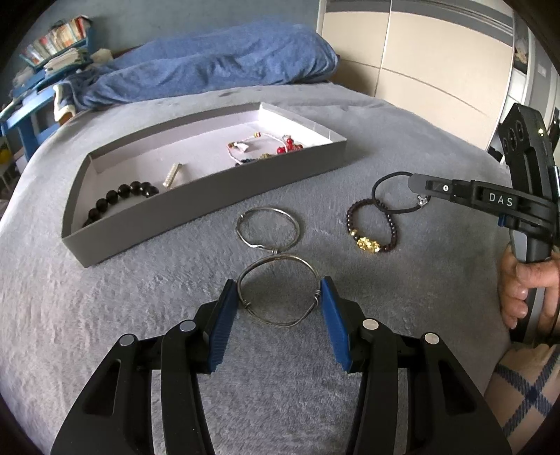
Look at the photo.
What's the distance from my viewpoint to the spot at <246, 134>? 11.5 in
Distance of the spot at <113, 258> from the lens? 5.1 in
what is distance of the spot at <392, 251> to the camera 6.1 in
Tell me the distance between the camera and the spot at <228, 70>. 28.5 in
Which is at a greater distance from the camera, the spot at <248, 65> or the spot at <455, 235>? The spot at <248, 65>
What's the camera depth reading for the spot at <261, 287>? 5.1 in
